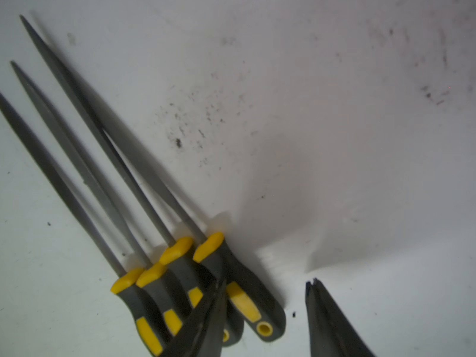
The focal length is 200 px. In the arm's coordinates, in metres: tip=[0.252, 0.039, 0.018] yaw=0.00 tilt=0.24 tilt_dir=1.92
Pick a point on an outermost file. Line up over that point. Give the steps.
Outermost file: pixel (244, 300)
Where the gripper would land: (263, 288)
Error right in the image ≈ -0.009 m
Error up in the image ≈ -0.003 m
Image right, in the arm's axes = (cos(yaw), sin(yaw)) = (cos(0.00), sin(0.00)) = (1.000, 0.000)
Image up, in the arm's axes = (-sin(yaw), cos(yaw)) = (0.000, 1.000)
Move = error right · image right + error up · image up = -0.009 · (1.000, 0.000) + (-0.003) · (0.000, 1.000) = (-0.009, -0.003) m
Goal = tip + move = (0.252, 0.039) + (-0.009, -0.003) = (0.243, 0.036) m
Distance to move = √((-0.009)² + (-0.003)²) = 0.009 m
Lined up before moving (within 0.02 m)? 0.009 < 0.02, so yes
